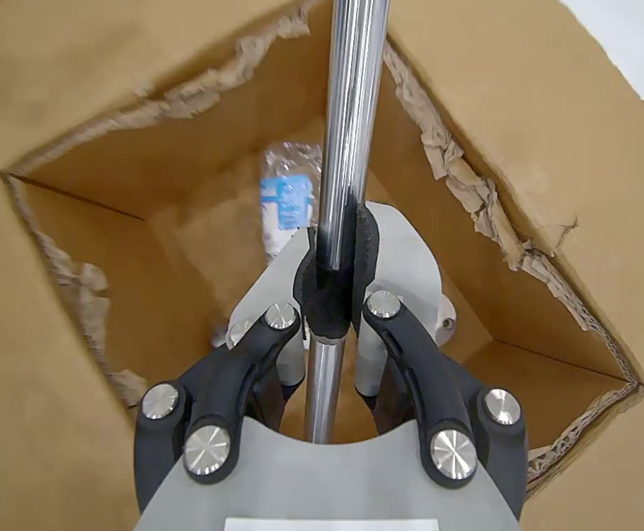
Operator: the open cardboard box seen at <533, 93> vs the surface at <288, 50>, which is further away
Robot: surface at <288, 50>
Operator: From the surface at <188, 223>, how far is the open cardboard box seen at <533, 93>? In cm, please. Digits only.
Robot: 30.2
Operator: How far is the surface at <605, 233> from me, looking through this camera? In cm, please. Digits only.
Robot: 17.7
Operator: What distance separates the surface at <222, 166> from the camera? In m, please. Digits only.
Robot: 0.311
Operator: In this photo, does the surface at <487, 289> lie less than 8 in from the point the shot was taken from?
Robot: No.
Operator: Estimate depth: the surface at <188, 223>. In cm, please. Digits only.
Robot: 32.6
